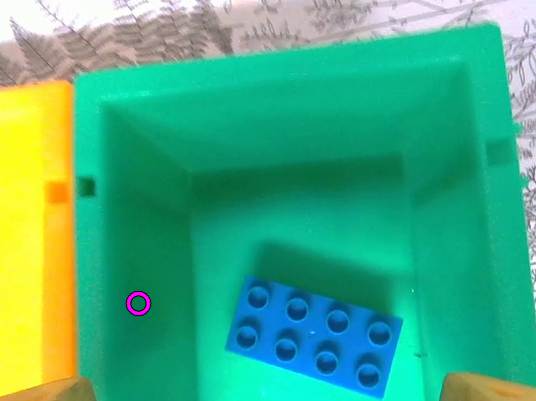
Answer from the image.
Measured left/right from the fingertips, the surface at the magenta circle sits 41 millimetres to the left.
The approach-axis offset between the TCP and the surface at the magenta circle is 38 millimetres.
